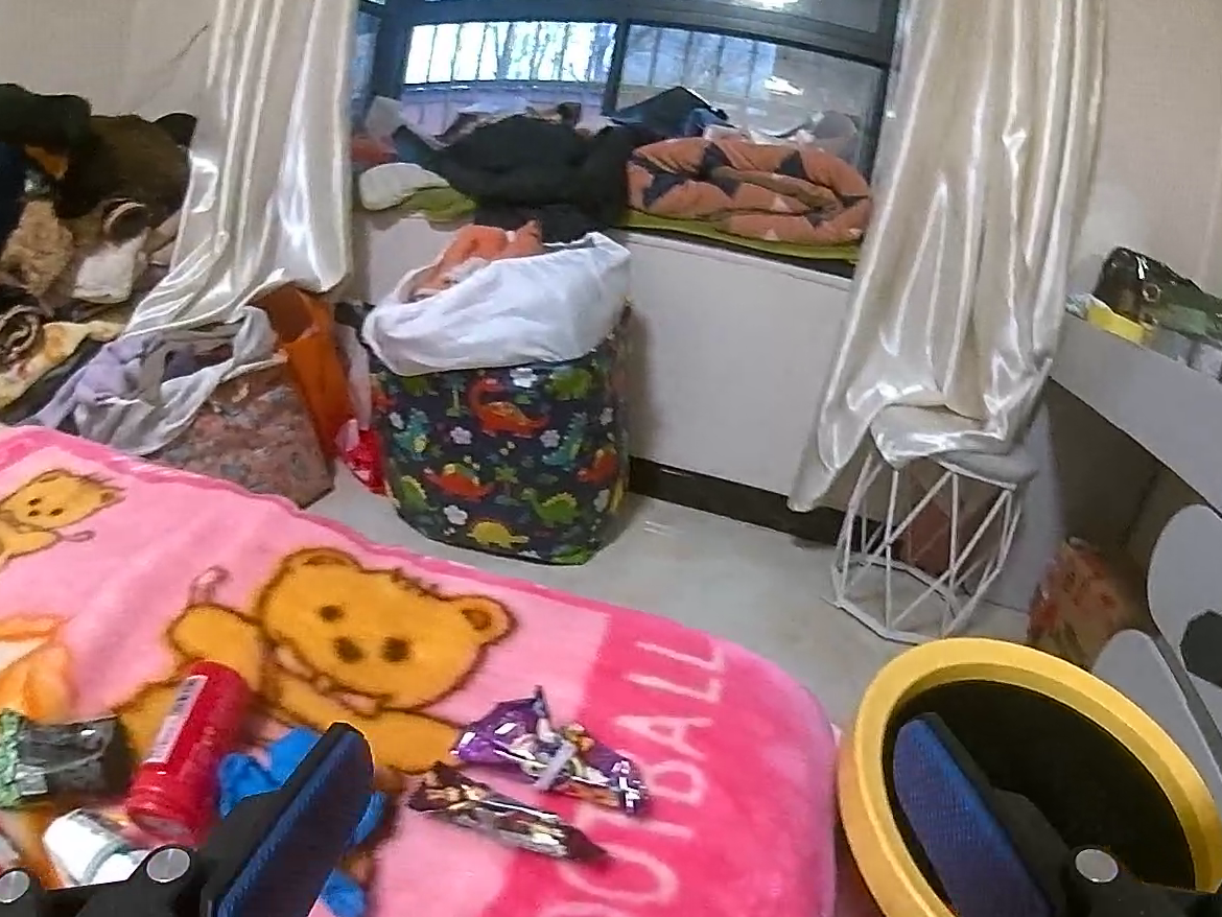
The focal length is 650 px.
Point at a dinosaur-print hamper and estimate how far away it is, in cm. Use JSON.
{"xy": [500, 459], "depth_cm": 113.5}
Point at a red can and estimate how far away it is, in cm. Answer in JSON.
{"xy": [175, 784], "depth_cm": 19.6}
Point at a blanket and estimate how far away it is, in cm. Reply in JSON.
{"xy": [802, 195], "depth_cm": 118.4}
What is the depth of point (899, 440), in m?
1.099
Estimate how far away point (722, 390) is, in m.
1.430
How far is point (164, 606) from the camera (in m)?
0.296
